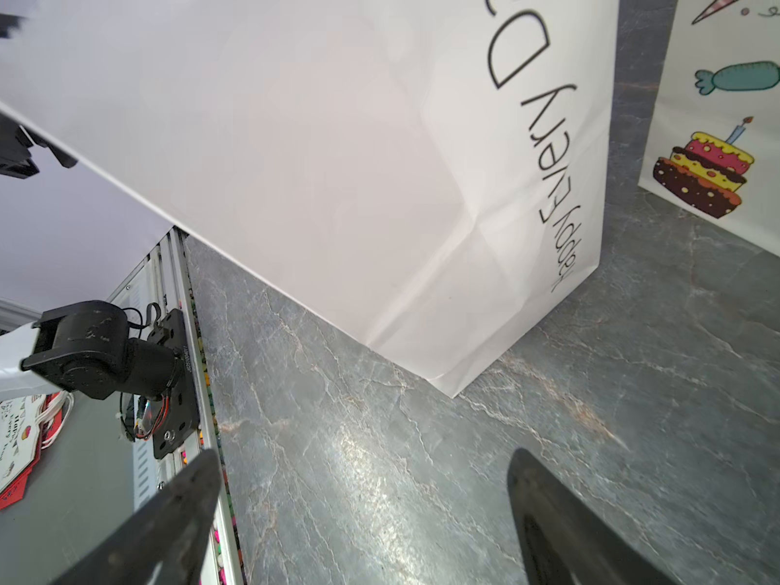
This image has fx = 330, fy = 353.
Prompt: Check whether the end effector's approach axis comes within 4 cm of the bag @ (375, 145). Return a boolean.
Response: False

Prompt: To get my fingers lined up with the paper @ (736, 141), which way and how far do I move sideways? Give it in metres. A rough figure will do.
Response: 0.20 m to the right.

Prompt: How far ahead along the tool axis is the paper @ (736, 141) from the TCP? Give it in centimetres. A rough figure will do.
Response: 13 cm.

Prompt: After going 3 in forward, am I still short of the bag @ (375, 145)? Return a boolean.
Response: False

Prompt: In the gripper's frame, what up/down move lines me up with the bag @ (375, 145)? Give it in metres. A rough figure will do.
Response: 0.08 m up.

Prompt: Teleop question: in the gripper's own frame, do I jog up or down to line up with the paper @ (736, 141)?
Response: Up.

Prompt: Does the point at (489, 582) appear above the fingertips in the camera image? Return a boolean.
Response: False.

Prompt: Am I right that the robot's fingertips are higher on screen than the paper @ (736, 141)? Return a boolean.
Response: False.

